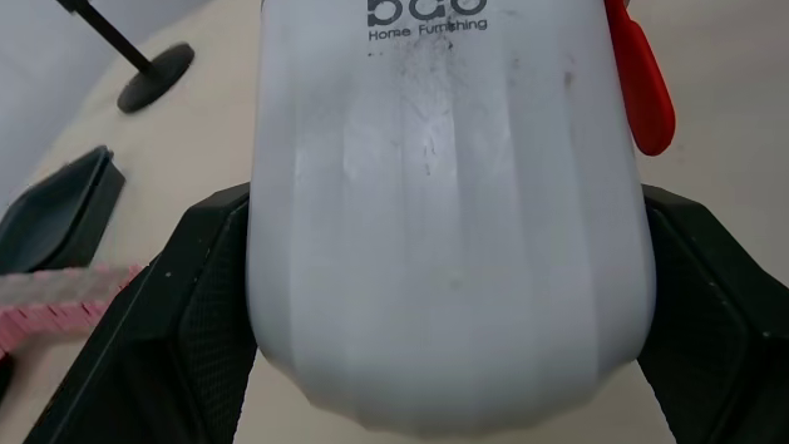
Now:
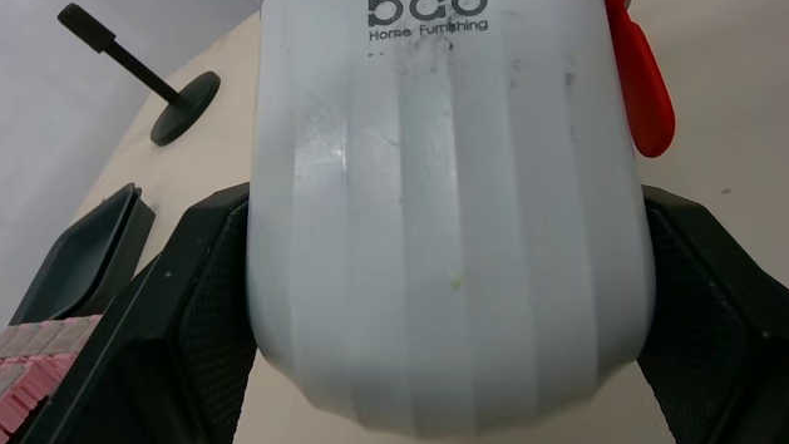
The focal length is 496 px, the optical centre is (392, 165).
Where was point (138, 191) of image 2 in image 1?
[110, 154]
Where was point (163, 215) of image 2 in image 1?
[134, 180]
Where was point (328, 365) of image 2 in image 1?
moved
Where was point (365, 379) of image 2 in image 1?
moved
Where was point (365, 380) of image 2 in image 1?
moved
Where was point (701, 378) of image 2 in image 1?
on the gripper
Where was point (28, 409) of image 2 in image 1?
out of view
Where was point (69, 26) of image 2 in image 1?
out of view
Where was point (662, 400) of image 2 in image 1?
on the gripper
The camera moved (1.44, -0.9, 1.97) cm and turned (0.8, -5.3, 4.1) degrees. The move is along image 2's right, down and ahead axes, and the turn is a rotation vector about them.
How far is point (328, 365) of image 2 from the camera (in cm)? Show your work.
Match in image 1: it moved, so can't triangulate
Depth ~ 6.5 cm
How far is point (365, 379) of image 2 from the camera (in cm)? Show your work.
Match in image 1: it moved, so can't triangulate
Depth ~ 6.4 cm
